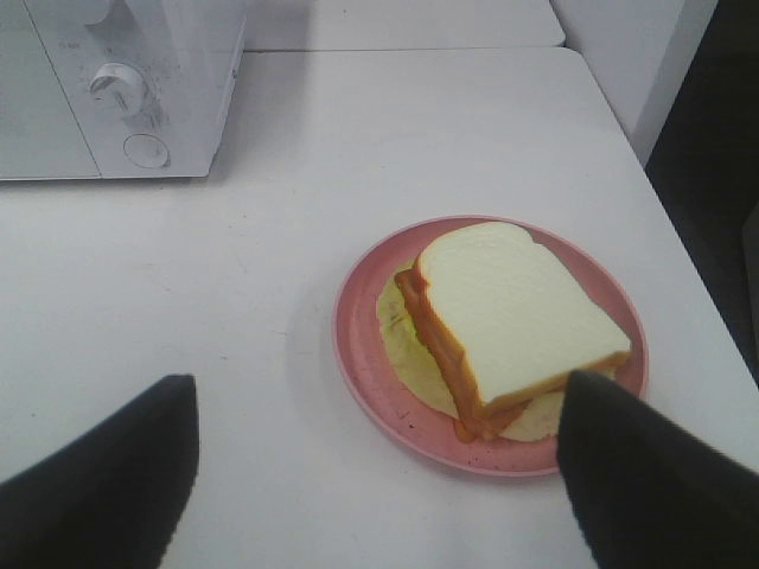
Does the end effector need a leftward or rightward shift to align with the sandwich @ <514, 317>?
right

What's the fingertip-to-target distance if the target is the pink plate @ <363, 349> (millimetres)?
294 mm

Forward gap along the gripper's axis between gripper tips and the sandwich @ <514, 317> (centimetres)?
23.6 cm

